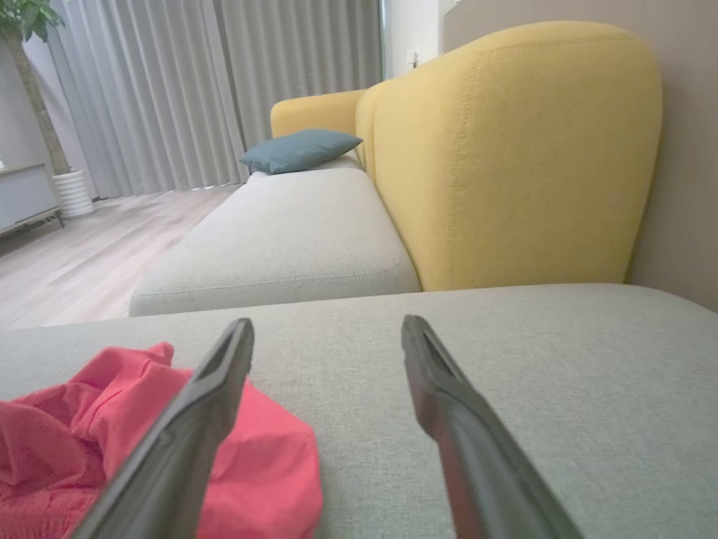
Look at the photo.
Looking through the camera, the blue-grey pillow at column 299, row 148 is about 172 cm away.
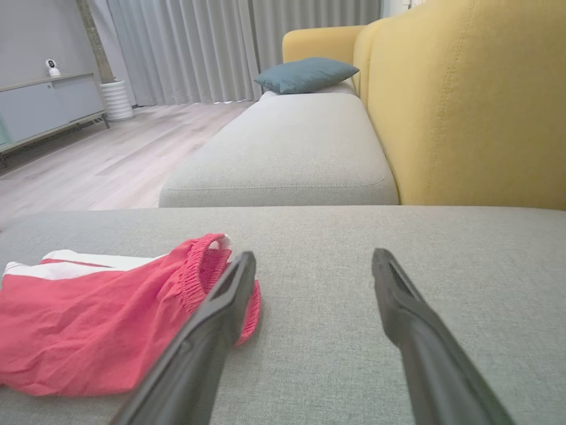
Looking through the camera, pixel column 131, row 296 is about 27 cm away.
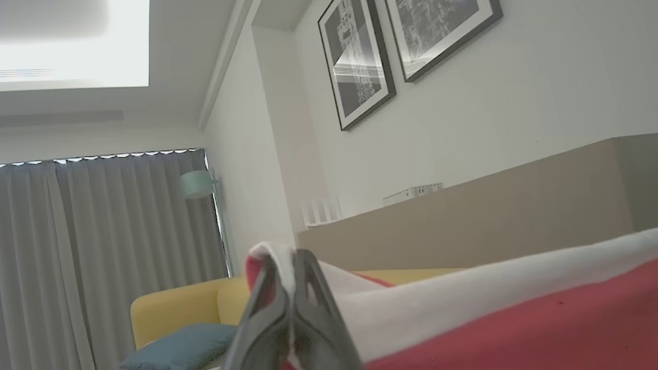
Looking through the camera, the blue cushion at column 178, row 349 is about 152 cm away.
